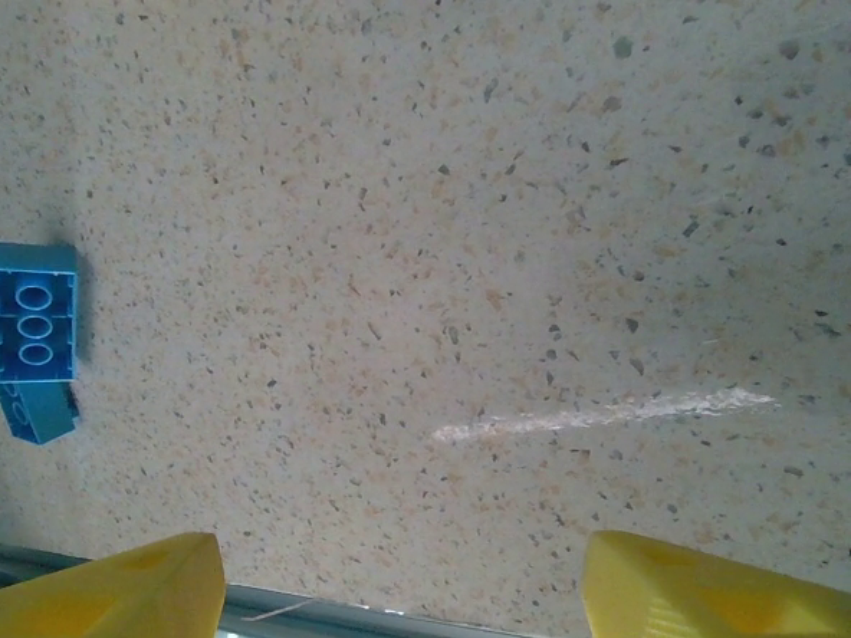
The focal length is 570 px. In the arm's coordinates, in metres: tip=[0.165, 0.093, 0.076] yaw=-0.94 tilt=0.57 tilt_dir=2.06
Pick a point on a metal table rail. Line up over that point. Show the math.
Metal table rail: pixel (406, 625)
Spot straight below the gripper: (542, 397)
Offset right in the image: about -0.047 m
Offset up in the image: about -0.114 m
Image right, in the arm's axes = (cos(yaw), sin(yaw)) = (cos(-0.94), sin(-0.94)) = (0.590, -0.808)
Image up, in the arm's axes = (-sin(yaw), cos(yaw)) = (0.808, 0.590)
Move = offset right * image right + offset up * image up = -0.047 * (0.590, -0.808) + (-0.114) * (0.808, 0.590) = (-0.120, -0.029) m
Target = tip + move = (0.165, 0.093) + (-0.120, -0.029) = (0.045, 0.064) m
Distance to move = sqrt((-0.120)^2 + (-0.029)^2) = 0.123 m
Lined up before the move (within 0.02 m)? 0.123 >= 0.02, so no
